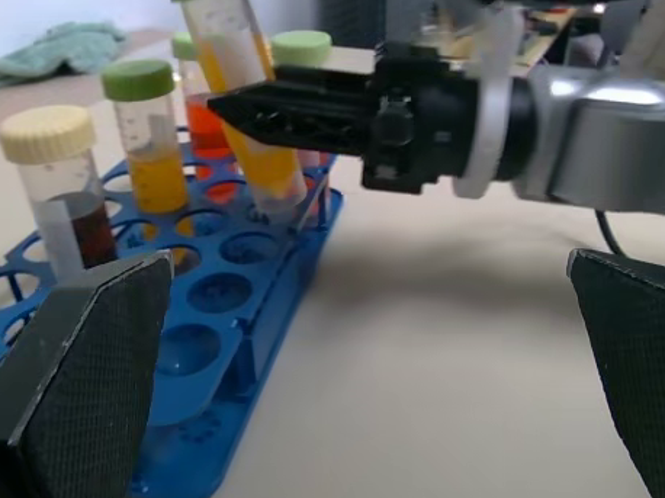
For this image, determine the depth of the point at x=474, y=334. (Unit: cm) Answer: ~27.5 centimeters
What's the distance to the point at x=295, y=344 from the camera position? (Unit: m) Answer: ~0.276 meters
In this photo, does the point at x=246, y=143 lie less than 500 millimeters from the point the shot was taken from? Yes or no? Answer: yes
